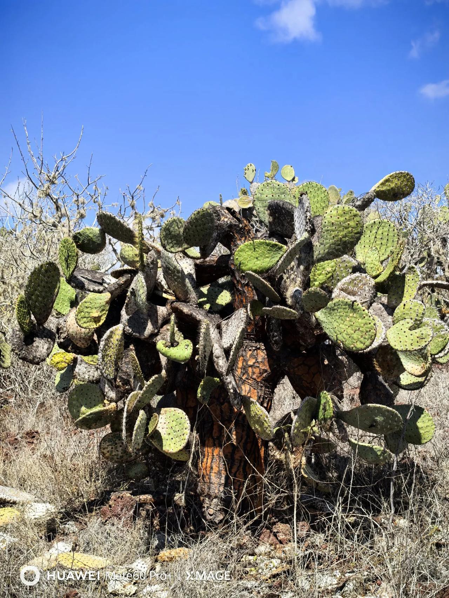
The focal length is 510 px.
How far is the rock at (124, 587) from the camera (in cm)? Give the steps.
Endpoints: (107, 586), (136, 589)
Real span ~ 12.3 cm
Span in the image = sqrt((136 - 107)**2 + (589 - 586)**2) = 29 px
Distance from the camera = focal length * real span / span in the image = 510 * 12.3 / 29 = 216.3 cm
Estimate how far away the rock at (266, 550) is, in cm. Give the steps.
Endpoints: (254, 549), (275, 551)
Real span ~ 10.5 cm
Span in the image = sqrt((275 - 254)**2 + (551 - 549)**2) = 21 px
Distance from the camera = focal length * real span / span in the image = 510 * 10.5 / 21 = 255.0 cm
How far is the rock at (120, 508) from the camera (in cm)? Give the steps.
Endpoints: (100, 509), (134, 509)
Real span ~ 19.2 cm
Span in the image = 134 - 100 = 34 px
Distance from the camera = focal length * real span / span in the image = 510 * 19.2 / 34 = 288.0 cm
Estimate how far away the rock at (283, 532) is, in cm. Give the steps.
Endpoints: (282, 523), (282, 544)
Real span ~ 10.7 cm
Span in the image = 544 - 523 = 21 px
Distance from the camera = focal length * real span / span in the image = 510 * 10.7 / 21 = 259.9 cm
